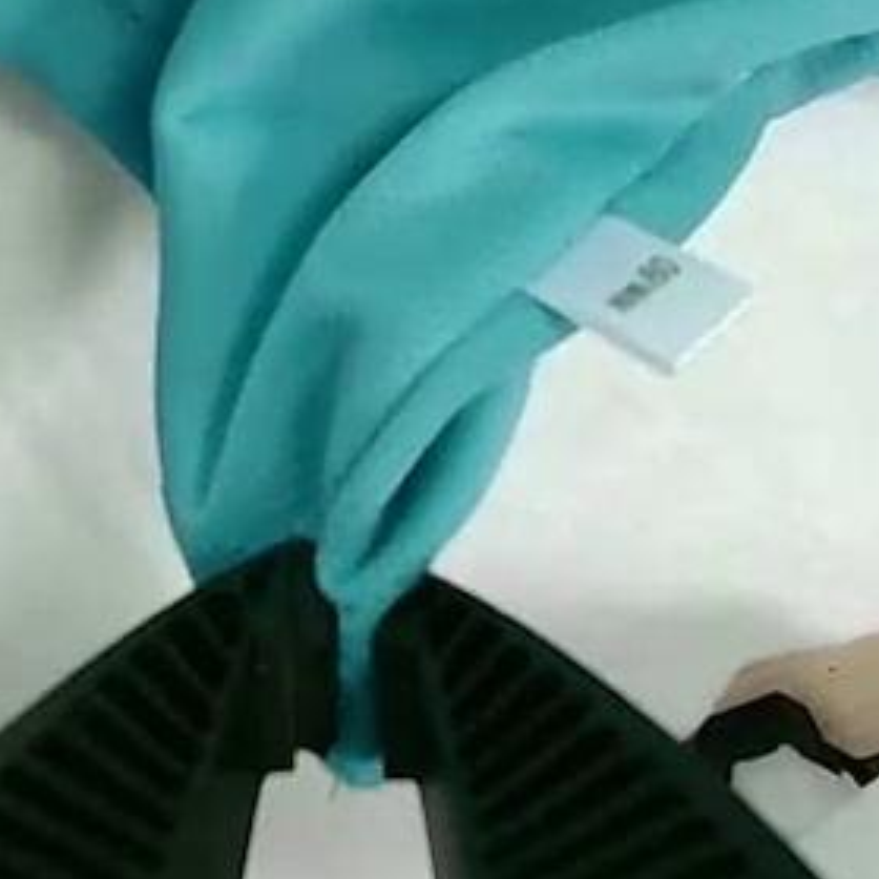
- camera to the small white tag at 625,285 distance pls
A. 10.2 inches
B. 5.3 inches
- B
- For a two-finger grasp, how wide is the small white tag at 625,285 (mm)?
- 16 millimetres
